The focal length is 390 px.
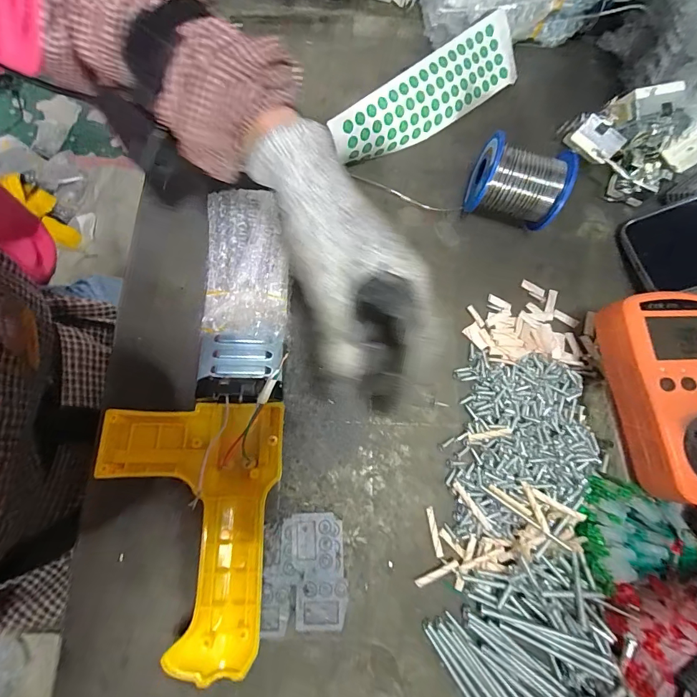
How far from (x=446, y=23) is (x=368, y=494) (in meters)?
0.433

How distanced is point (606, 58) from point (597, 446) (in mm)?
391

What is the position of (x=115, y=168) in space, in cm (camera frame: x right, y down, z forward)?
(-73.2, -56.5, 111.0)

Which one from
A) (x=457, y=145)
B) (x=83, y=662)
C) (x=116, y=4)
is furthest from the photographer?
(x=457, y=145)

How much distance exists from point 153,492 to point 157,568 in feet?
0.152

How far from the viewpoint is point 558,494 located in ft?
0.952

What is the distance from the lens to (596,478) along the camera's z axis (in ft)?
0.960

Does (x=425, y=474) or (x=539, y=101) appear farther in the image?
(x=539, y=101)

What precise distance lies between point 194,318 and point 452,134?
0.287m

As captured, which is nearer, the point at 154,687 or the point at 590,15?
the point at 154,687

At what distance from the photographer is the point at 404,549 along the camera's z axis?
28.5 centimetres

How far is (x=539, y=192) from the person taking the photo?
1.009 feet

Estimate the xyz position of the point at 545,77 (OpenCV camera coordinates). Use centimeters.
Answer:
(19.9, -27.8, 38.7)

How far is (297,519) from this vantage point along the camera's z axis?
0.916ft

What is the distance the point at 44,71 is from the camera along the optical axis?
23.1cm

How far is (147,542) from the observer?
0.263 metres

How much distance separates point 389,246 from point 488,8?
1.023 ft

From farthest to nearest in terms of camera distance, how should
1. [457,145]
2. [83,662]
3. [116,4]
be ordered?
1. [457,145]
2. [83,662]
3. [116,4]

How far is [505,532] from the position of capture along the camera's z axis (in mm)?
290

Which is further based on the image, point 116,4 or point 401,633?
point 401,633

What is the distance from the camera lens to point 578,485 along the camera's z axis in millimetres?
292

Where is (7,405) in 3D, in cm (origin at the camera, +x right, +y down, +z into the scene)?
(-22.6, 3.7, 24.3)
